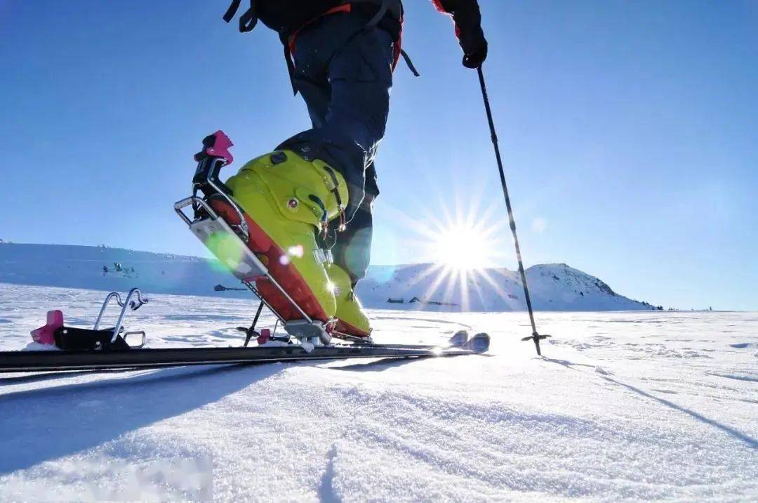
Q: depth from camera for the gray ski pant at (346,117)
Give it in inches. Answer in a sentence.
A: The distance between the lens and the gray ski pant at (346,117) is 41.8 inches.
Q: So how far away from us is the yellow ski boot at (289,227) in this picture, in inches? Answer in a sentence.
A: Relative to the camera, the yellow ski boot at (289,227) sits at a depth of 36.1 inches.
